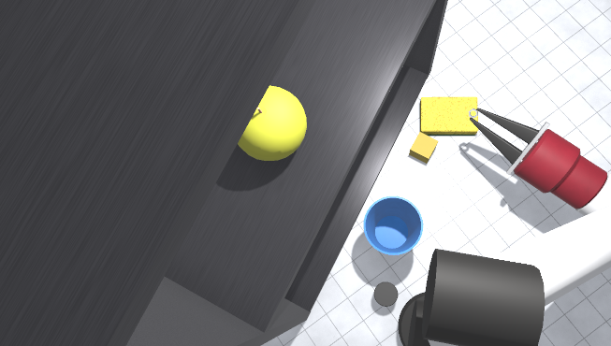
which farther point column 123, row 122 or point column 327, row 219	point column 327, row 219
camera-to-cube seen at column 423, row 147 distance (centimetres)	80.4
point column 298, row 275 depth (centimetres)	81.0
